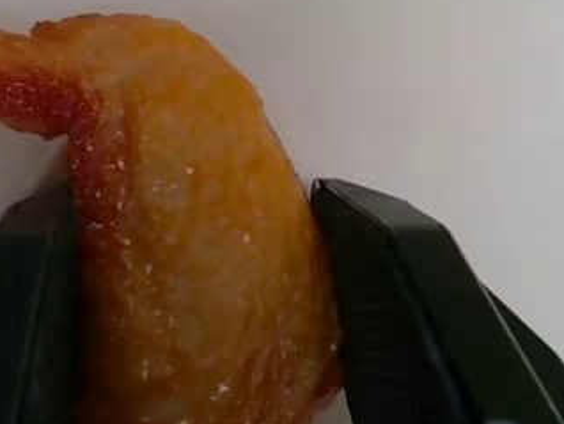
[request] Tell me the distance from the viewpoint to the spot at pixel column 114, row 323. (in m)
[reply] 0.077 m.
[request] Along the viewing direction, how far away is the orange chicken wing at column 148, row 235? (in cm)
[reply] 7.7 cm.
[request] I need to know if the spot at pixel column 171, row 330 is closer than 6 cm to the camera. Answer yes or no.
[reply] No.
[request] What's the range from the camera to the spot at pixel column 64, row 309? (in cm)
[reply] 7.3 cm.
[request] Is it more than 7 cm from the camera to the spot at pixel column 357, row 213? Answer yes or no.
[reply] Yes.
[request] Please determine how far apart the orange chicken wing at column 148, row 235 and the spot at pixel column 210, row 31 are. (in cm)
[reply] 4.2 cm.
